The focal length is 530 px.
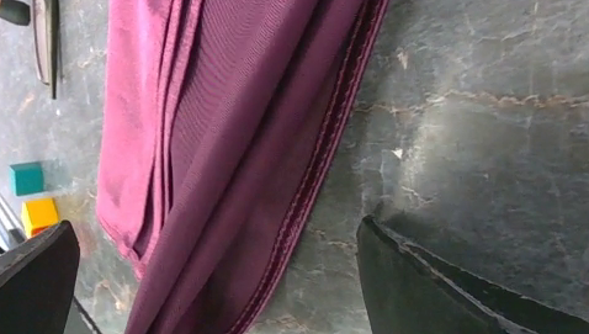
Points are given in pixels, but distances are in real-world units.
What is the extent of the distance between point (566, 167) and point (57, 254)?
113 mm

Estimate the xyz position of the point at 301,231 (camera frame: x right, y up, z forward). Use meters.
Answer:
(0.002, -0.021, 0.178)

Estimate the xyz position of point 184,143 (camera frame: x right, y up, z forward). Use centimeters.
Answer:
(-4.7, 1.0, 22.3)

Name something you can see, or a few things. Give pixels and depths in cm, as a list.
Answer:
- napkin (245, 61): 15.3 cm

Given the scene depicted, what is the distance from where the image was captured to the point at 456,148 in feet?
0.43

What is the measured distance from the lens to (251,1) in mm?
177

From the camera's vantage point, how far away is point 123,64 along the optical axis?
0.839ft

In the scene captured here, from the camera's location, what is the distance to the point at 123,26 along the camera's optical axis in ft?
0.81

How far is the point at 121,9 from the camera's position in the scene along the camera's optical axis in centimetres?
24.5

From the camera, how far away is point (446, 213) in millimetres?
137

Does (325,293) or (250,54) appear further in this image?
(325,293)

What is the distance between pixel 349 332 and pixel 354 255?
2.6cm

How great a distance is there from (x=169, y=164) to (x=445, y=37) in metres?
0.14

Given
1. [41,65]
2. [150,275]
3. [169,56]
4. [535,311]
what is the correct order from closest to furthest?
[535,311], [150,275], [169,56], [41,65]

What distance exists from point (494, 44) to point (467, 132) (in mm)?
20

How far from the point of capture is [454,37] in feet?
0.42

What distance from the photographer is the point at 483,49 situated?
0.404 feet

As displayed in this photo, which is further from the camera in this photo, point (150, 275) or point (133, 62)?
point (133, 62)
